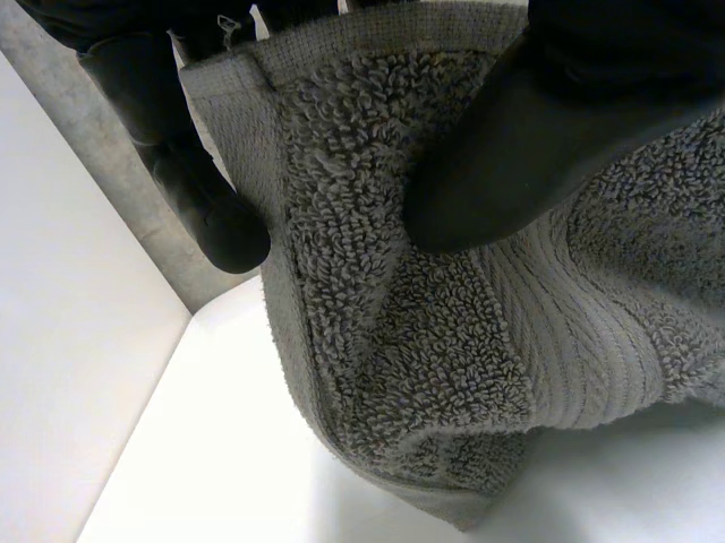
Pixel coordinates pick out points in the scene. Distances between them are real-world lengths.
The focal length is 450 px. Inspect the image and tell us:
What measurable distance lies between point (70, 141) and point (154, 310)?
0.265 meters

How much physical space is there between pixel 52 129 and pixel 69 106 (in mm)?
41

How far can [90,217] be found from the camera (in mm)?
564

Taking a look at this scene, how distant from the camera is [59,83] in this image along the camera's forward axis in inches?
23.33

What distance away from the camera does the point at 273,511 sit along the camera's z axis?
0.252 m

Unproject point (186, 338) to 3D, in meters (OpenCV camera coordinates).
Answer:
(-0.240, 0.086, 0.601)

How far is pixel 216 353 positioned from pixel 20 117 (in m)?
0.375

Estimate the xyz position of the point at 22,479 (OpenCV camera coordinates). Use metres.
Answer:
(-0.239, 0.143, 0.309)

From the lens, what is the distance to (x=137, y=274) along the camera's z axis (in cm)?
60.3

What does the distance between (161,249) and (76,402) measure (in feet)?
1.094

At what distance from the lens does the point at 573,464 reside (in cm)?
18.3

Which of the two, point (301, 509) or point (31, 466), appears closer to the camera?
point (301, 509)

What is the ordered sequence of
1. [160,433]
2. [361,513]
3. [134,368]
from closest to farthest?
[361,513] < [160,433] < [134,368]

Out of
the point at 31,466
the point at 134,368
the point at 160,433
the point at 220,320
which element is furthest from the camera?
the point at 220,320

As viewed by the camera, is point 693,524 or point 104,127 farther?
point 104,127

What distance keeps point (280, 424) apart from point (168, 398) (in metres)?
0.195

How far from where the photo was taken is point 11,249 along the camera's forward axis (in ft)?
1.345

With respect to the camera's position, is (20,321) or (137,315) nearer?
(20,321)

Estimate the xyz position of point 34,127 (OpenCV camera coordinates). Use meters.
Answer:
(-0.410, -0.185, 0.549)

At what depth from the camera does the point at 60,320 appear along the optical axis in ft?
1.383

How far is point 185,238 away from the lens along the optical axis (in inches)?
26.75

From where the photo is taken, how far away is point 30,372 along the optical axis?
0.359 metres

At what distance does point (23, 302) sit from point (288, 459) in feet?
0.954
